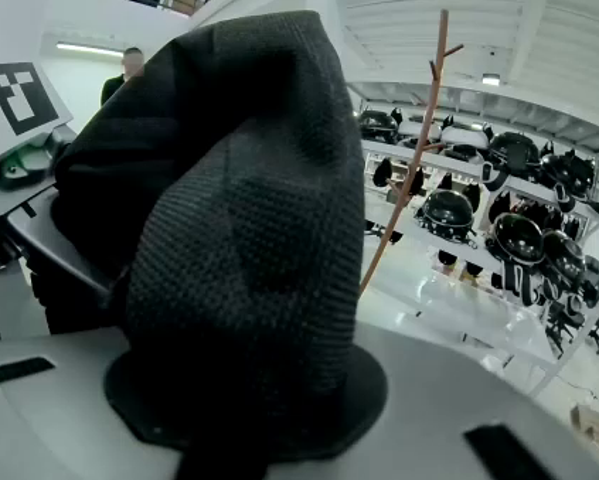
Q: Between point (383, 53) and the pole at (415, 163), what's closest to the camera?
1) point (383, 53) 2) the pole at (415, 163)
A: 2
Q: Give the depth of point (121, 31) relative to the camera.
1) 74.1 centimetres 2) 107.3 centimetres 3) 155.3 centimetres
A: 3
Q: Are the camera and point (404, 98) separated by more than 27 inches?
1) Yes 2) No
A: 1
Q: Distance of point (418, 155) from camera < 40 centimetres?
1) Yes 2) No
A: 2
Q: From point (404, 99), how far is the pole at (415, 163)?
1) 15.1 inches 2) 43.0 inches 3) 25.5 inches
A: 2
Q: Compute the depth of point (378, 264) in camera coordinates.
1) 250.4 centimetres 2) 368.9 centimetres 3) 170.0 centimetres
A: 3
